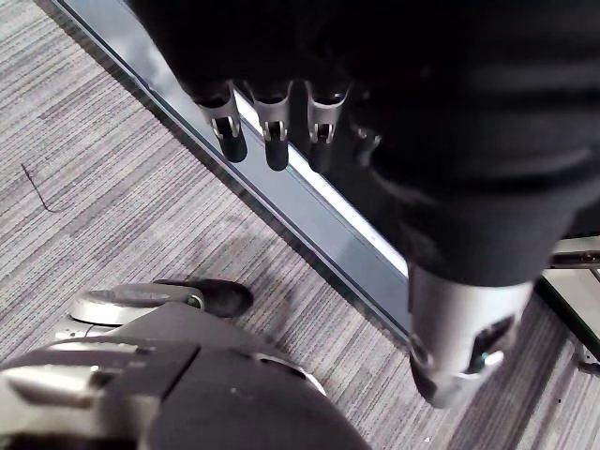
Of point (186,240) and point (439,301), point (186,240) is lower.
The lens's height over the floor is 0.571 m.
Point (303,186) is 0.138 m above the floor.
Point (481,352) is 0.492 m above the floor.
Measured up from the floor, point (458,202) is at 0.521 m.
